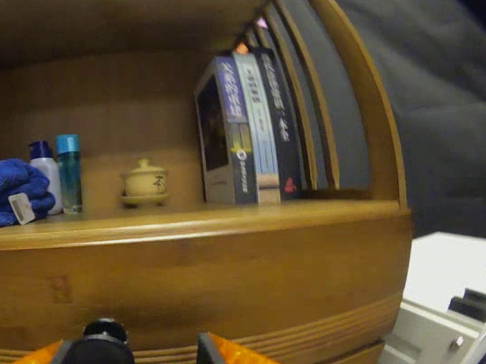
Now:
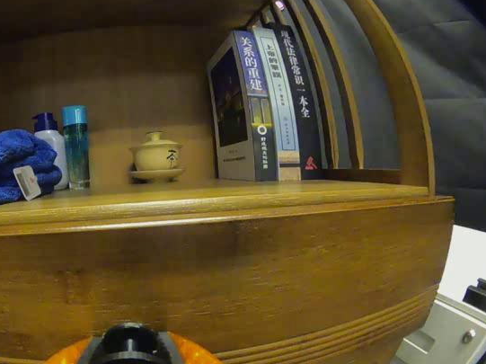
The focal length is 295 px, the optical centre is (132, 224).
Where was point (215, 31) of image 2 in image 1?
[201, 55]
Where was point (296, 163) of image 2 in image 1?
[275, 185]
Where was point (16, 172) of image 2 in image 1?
[11, 199]
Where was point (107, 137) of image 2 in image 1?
[99, 163]
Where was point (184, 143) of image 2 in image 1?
[171, 168]
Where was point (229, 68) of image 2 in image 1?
[212, 95]
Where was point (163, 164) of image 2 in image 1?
[150, 189]
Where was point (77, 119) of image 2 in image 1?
[70, 148]
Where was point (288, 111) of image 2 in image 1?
[267, 135]
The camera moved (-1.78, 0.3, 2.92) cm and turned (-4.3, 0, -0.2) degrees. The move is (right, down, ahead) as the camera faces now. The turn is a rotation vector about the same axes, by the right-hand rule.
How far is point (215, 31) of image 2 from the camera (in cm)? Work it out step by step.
In image 1: (201, 55)
Lens distortion: too large to triangulate
Estimated depth ~ 48.0 cm
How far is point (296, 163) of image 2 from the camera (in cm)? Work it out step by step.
In image 1: (275, 185)
Lens distortion: too large to triangulate
Estimated depth ~ 34.3 cm
